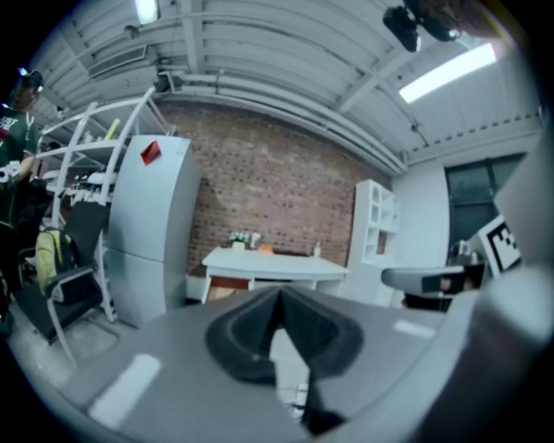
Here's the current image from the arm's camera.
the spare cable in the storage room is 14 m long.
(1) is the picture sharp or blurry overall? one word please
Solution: blurry
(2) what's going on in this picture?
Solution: it's a fisheye view of a workspace with a brick wall, a tall pale fridge-like cabinet, a white table, shelves, and a person standing at the left, with a dark gripper in front.
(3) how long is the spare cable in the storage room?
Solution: the spare cable is 14 m long.
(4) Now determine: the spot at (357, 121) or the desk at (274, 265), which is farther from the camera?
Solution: The spot at (357, 121).
